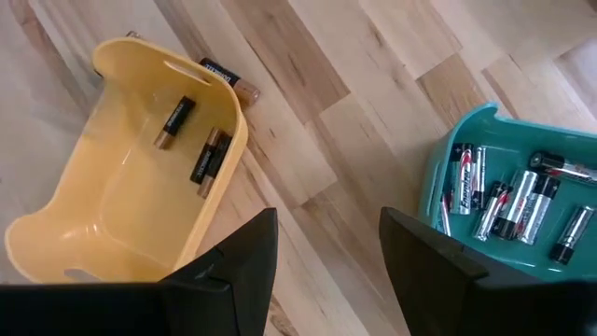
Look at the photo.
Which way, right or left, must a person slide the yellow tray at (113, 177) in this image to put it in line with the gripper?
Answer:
right
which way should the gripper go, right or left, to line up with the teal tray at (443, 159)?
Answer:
right
